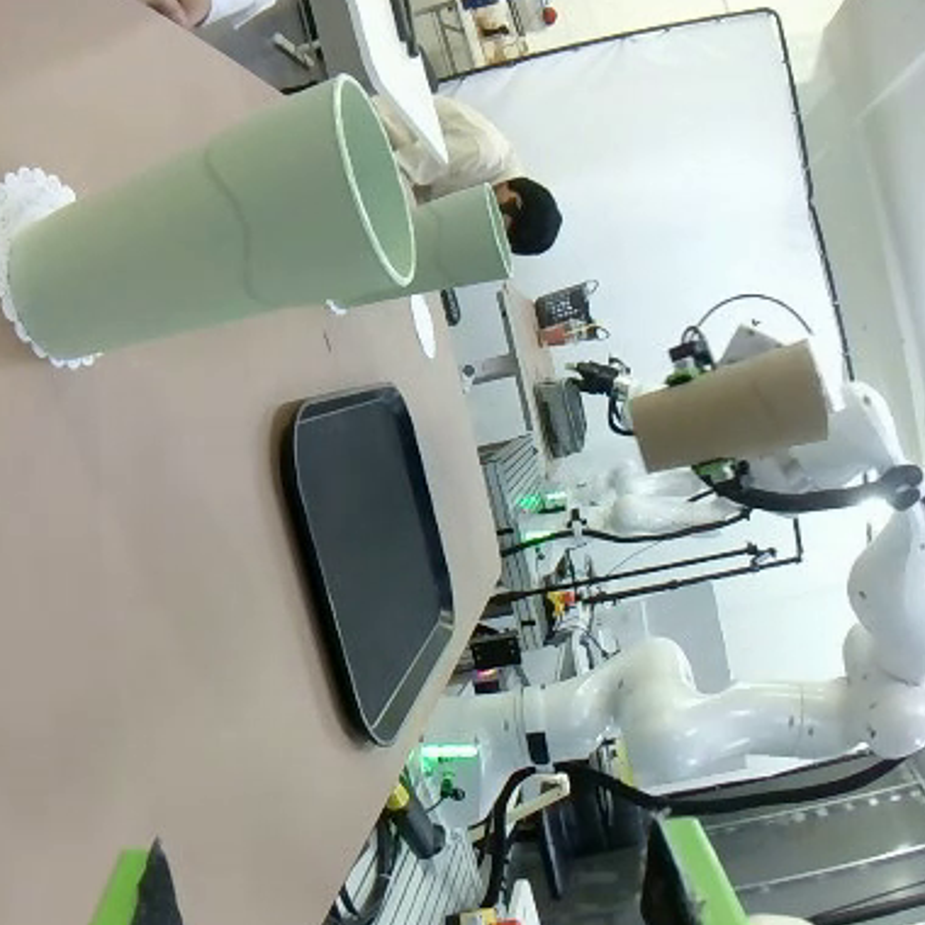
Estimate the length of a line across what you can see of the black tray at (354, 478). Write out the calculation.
Real size ~ 27.9 cm
Opposite edges: (334, 394), (410, 709)
Apparent size = sqrt((410 - 334)**2 + (709 - 394)**2) = 324 px
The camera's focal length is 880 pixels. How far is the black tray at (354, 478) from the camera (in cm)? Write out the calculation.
Distance from the camera = focal length * real size / apparent size = 880 * 27.9 / 324 = 75.8 cm
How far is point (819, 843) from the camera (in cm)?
395.8
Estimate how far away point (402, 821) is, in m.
1.050
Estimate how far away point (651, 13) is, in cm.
368.6
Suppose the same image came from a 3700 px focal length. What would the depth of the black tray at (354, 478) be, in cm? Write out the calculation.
Distance from the camera = focal length * real size / apparent size = 3700 * 27.9 / 324 = 318.6 cm
